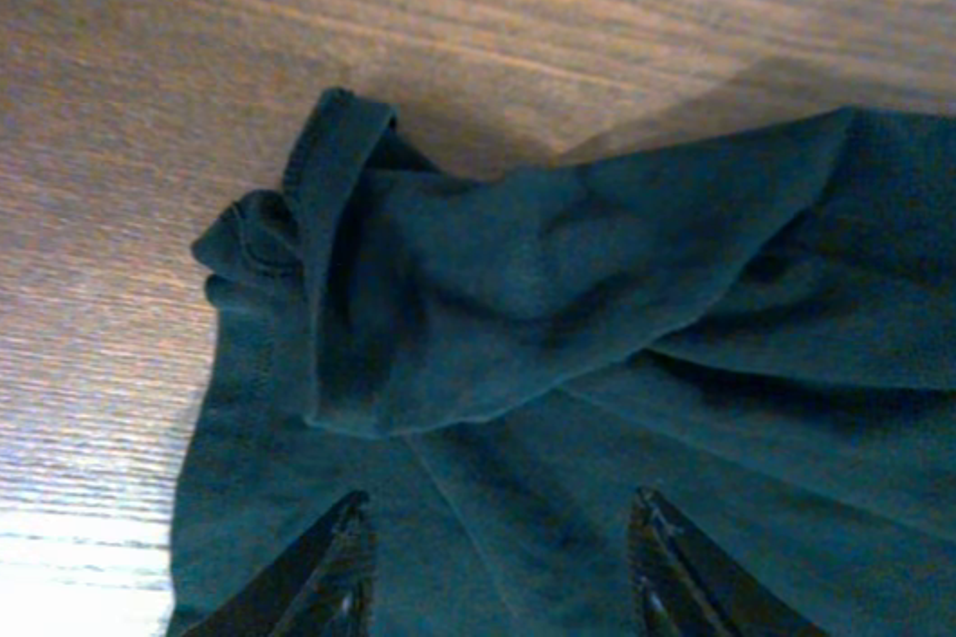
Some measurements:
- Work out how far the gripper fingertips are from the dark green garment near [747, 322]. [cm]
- 10.1 cm.
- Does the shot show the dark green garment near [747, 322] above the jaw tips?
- Yes.
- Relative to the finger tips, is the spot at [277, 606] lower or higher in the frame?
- Lower.
